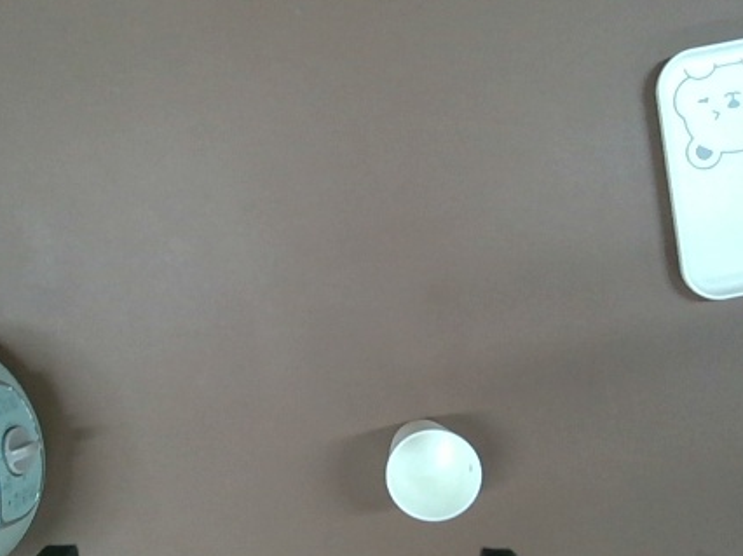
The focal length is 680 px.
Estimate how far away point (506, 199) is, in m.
0.61
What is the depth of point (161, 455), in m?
0.64
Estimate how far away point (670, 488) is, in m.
0.63
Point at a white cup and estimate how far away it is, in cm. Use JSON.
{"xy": [433, 471], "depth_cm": 54.6}
